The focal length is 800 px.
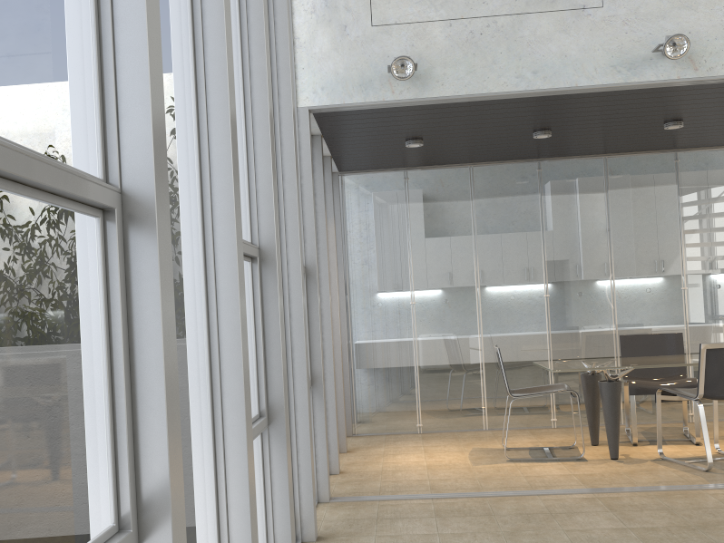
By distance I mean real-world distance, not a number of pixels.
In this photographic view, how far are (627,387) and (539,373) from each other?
916mm

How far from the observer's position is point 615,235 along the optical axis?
26.7ft

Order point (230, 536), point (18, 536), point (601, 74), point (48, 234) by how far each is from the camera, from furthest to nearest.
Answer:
point (601, 74) → point (230, 536) → point (48, 234) → point (18, 536)

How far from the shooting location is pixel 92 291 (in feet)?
5.61

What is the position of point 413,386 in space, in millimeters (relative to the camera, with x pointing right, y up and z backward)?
(517, -1166, -8128)

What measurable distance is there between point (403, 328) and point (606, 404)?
2375 mm

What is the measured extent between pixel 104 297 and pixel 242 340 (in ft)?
3.29

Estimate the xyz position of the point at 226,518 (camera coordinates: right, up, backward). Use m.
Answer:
(-0.46, -0.84, -2.69)

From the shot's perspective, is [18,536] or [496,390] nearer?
[18,536]

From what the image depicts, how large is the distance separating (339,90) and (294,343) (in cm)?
192

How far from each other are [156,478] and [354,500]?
149 inches

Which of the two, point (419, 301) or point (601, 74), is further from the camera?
point (419, 301)

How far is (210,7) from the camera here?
9.10 ft

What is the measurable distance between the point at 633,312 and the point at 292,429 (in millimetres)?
4759

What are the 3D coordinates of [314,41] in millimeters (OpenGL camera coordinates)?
(-327, 1574, -5541)

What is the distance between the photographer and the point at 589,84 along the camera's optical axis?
17.9 feet

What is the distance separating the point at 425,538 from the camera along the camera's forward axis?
4.48 metres

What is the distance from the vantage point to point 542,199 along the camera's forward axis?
26.7ft

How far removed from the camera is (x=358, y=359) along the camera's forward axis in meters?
8.21

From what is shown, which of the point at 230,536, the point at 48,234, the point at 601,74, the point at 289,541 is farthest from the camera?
the point at 601,74

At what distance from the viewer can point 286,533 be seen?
3.59 metres

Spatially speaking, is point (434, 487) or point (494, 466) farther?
point (494, 466)

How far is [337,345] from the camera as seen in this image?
7270mm
